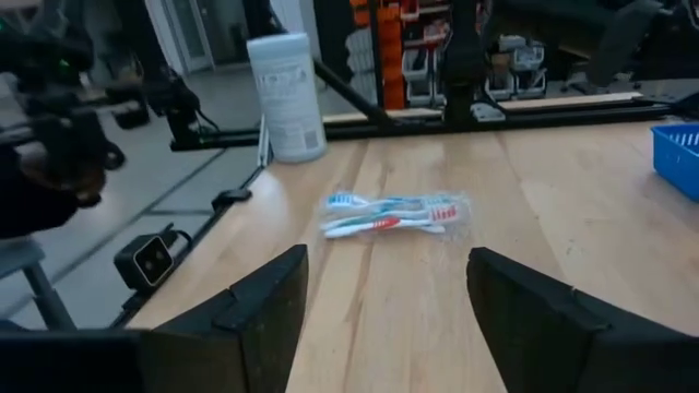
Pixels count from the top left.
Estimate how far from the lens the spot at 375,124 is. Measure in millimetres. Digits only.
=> 707
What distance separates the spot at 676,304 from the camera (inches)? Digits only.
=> 11.1
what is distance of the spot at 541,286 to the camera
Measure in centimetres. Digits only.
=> 7.6
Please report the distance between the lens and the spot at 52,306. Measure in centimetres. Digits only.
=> 80.3
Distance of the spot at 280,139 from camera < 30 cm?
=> No
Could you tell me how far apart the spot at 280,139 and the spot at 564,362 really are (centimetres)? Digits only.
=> 59.9
